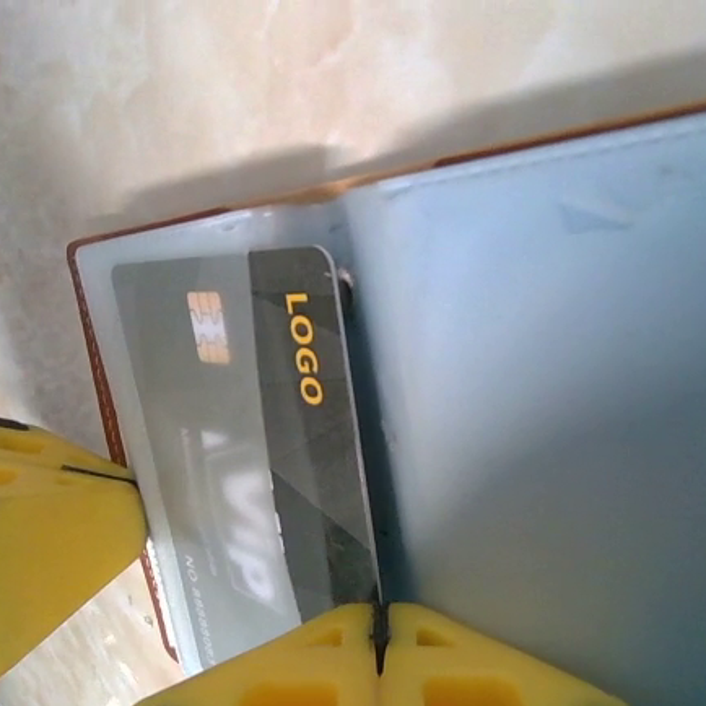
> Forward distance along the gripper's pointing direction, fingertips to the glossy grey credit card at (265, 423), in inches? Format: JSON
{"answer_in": 1.1}
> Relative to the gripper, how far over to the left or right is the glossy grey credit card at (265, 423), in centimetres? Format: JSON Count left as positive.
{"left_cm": 2.0}
